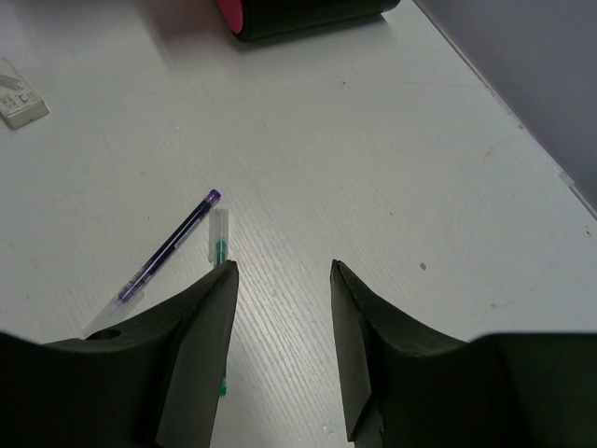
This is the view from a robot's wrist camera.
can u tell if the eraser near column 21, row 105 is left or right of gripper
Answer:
left
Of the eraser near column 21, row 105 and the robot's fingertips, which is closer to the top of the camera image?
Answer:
the eraser near column 21, row 105
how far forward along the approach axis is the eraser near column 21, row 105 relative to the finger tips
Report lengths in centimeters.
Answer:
around 17.5cm
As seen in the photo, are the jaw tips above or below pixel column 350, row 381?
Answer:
above
